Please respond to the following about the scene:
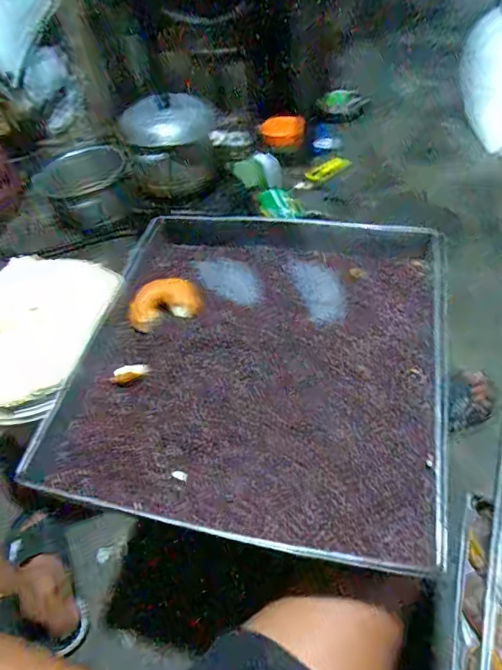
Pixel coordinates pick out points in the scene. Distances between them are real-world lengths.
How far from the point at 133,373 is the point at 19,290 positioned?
33.7 cm

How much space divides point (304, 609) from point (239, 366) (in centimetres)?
29.3

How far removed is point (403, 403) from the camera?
54.6 cm

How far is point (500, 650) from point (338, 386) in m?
0.310

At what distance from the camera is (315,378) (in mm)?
582

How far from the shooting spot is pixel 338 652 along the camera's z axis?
0.485 meters

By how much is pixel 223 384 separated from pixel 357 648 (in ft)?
1.080

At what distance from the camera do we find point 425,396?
55.0 cm

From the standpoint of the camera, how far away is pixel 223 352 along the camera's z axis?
62.6 centimetres

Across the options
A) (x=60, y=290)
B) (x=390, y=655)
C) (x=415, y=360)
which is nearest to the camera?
(x=390, y=655)

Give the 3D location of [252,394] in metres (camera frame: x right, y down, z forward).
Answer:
(0.002, 0.077, 0.588)

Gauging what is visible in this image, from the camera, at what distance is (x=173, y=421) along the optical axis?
58.3 centimetres

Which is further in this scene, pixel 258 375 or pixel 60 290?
pixel 60 290

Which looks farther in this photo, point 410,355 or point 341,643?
point 410,355

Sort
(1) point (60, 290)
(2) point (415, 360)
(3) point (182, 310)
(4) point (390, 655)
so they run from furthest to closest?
1. (1) point (60, 290)
2. (3) point (182, 310)
3. (2) point (415, 360)
4. (4) point (390, 655)

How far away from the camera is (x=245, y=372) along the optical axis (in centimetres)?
60.7

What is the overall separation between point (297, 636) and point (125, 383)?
362mm

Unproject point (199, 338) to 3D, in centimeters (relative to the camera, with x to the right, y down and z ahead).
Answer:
(-7.2, 0.5, 63.8)

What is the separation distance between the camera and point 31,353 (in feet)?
2.931

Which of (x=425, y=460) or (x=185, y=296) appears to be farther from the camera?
(x=185, y=296)

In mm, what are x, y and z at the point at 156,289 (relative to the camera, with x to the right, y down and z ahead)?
(-146, -70, 698)

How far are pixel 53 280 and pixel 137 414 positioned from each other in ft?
1.176

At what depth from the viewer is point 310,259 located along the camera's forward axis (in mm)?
713
